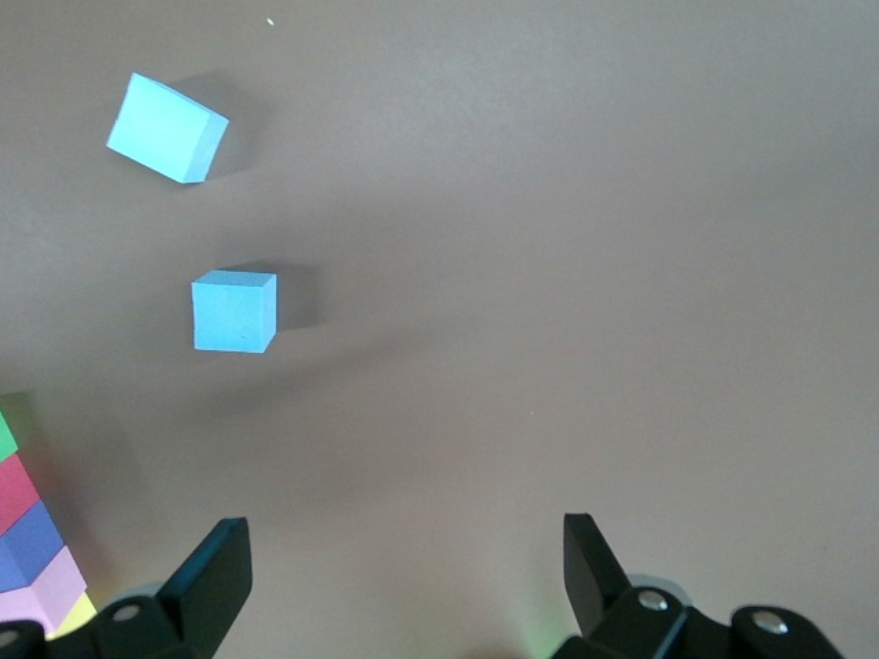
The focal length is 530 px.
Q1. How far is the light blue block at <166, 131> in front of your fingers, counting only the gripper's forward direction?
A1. 0.273 m along the approach axis.

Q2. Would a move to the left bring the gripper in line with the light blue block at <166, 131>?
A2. Yes

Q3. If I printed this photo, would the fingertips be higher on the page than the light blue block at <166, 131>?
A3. No.

